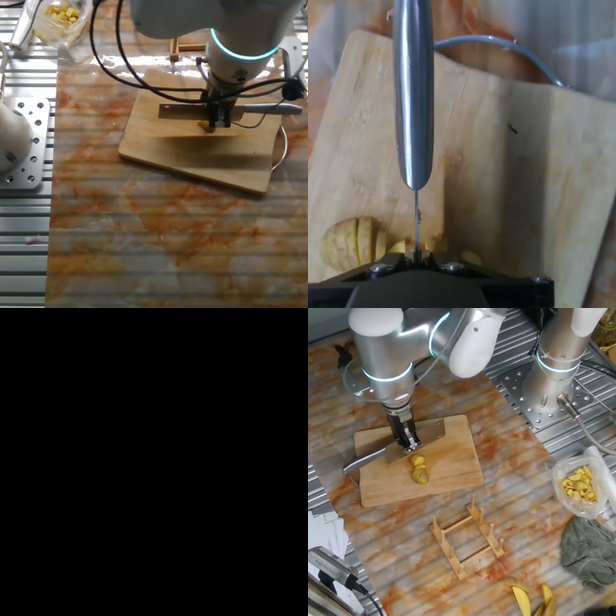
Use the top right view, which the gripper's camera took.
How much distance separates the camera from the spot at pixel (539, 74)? That's 0.32m.
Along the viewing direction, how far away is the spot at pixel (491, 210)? Somewhere near 0.30m.
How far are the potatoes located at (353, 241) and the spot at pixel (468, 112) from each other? They're about 0.13m apart.
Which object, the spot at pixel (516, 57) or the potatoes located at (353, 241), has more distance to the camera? The farther one is the spot at pixel (516, 57).
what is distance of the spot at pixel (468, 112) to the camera Depth: 0.30m.
